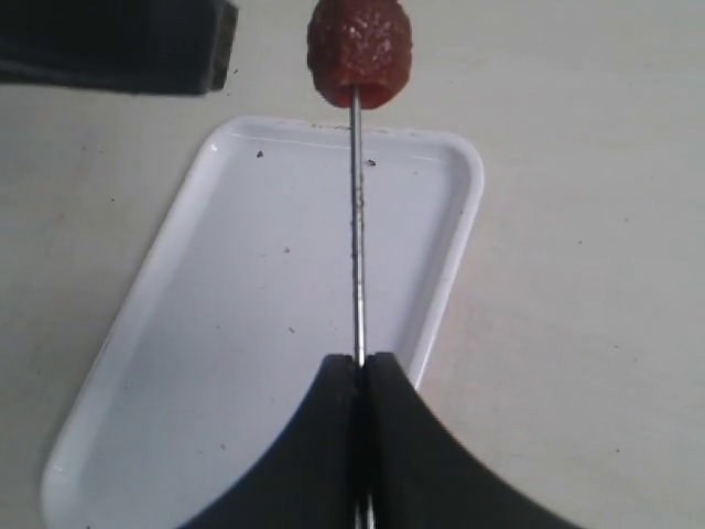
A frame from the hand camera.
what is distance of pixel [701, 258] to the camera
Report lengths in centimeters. It's 21.6cm away.
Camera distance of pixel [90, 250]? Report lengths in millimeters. Around 379mm.
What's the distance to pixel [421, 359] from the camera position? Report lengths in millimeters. Maybe 239mm.
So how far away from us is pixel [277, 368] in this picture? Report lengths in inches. Looks like 10.9in.
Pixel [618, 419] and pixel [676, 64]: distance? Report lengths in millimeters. The distance is about 163mm.
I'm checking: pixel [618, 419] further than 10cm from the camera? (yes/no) yes
